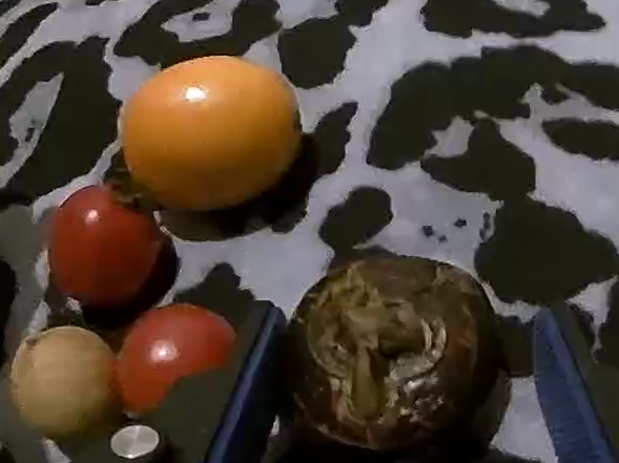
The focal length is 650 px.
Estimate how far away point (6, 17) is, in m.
0.24
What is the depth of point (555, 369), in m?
0.10
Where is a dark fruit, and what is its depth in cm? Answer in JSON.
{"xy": [397, 338], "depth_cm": 10.6}
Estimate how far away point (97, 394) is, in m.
0.12
